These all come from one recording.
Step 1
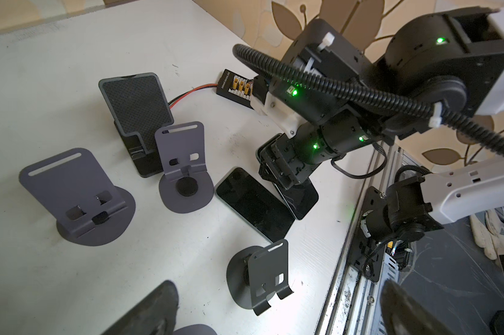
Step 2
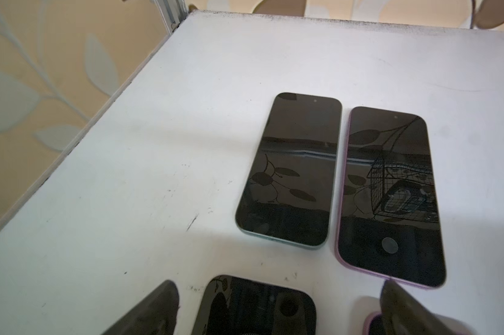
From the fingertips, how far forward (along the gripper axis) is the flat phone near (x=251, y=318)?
1.0 centimeters

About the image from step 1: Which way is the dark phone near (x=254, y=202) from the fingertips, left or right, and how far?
4.7 centimeters left

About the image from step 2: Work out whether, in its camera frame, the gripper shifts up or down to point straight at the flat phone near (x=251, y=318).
down

